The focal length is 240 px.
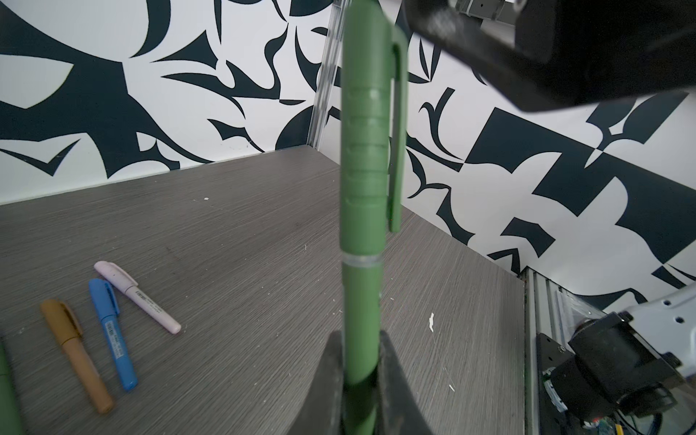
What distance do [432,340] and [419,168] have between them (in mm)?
458

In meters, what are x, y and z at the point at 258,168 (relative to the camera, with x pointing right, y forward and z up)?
(-0.244, 0.617, 0.097)

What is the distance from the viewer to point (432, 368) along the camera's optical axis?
0.346 m

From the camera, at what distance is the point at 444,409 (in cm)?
30.8

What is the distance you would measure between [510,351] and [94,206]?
71.2 cm

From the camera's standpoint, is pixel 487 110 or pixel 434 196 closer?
pixel 487 110

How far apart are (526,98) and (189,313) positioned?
379 mm

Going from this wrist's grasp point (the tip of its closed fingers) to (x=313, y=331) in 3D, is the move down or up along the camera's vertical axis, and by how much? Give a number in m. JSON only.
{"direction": "down", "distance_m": 0.106}

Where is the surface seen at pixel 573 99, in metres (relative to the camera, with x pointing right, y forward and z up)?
(0.082, 0.090, 0.038)

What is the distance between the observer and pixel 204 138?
22.22 inches

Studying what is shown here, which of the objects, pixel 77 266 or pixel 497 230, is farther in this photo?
pixel 497 230

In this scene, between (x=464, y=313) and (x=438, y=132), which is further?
(x=438, y=132)

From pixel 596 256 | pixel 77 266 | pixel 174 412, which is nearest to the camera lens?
pixel 174 412

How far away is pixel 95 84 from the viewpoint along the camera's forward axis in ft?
1.255

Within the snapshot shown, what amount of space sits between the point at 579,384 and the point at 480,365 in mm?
117

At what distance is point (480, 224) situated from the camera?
2.194 feet

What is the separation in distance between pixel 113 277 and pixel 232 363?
0.180 m

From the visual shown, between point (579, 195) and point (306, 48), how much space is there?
0.768m

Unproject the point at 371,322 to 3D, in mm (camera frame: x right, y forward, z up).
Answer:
(5, 65, -28)

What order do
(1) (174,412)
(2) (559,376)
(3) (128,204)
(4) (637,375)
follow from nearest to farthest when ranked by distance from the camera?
(1) (174,412) → (4) (637,375) → (2) (559,376) → (3) (128,204)

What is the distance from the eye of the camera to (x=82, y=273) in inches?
11.78

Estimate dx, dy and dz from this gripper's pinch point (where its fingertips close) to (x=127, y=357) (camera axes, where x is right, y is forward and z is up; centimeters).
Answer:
(-23.0, 15.0, -9.0)

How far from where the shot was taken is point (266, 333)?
31.2 cm

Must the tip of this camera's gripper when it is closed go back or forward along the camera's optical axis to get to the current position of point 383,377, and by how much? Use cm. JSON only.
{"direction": "back", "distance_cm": 2.7}

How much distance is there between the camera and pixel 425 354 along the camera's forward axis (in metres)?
0.359

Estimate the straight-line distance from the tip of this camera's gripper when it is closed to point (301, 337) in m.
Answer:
0.260

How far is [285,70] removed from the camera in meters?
0.666
